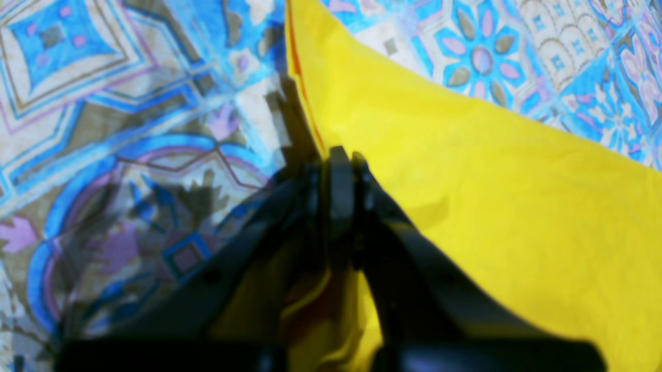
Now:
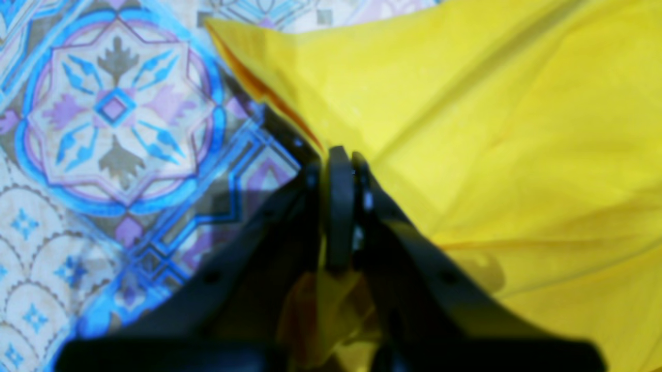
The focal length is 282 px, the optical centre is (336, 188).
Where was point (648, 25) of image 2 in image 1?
[613, 249]
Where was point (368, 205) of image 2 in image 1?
on the gripper
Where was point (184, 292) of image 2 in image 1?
on the gripper
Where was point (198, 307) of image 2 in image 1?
on the gripper
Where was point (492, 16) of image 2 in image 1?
[527, 223]
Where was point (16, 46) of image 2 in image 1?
[52, 130]
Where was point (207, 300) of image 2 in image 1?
on the gripper
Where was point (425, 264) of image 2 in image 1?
on the gripper
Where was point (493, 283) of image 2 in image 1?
out of view
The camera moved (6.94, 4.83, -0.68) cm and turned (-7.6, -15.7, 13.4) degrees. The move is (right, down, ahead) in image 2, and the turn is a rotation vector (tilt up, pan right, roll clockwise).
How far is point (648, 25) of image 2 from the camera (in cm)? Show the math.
Match in image 1: (613, 249)
Lens distortion: too large to triangulate
Estimated depth ≈ 12.6 cm
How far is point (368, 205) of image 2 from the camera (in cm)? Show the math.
Match in image 1: it moves with the camera, so can't triangulate
Estimated depth ≈ 9.2 cm
